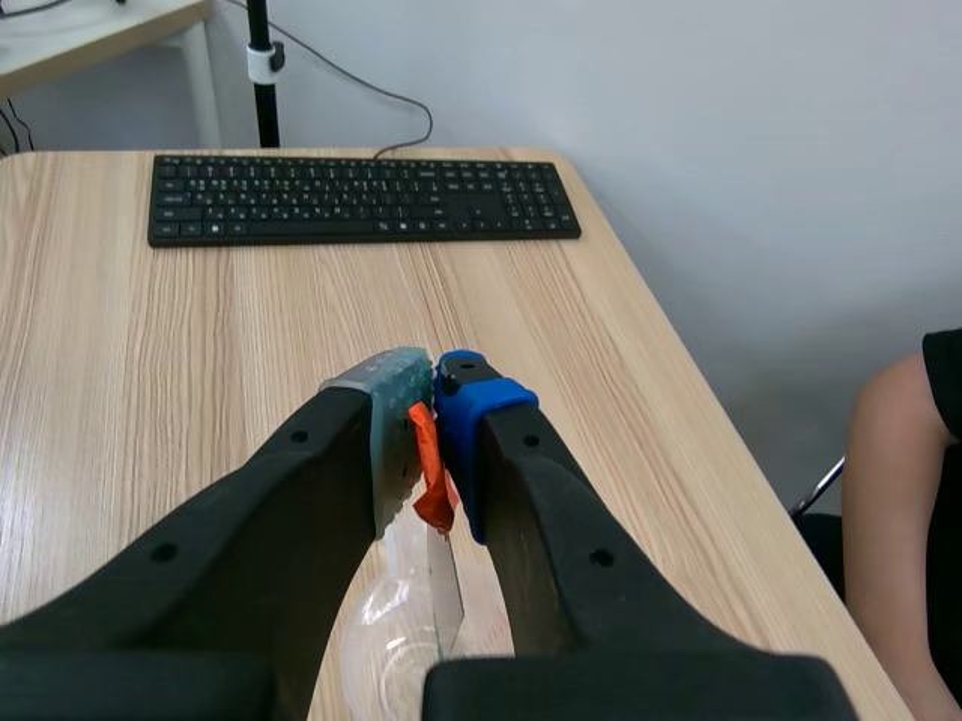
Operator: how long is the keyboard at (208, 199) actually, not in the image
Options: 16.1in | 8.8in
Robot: 16.1in
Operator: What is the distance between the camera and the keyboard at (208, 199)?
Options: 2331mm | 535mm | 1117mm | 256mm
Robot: 535mm
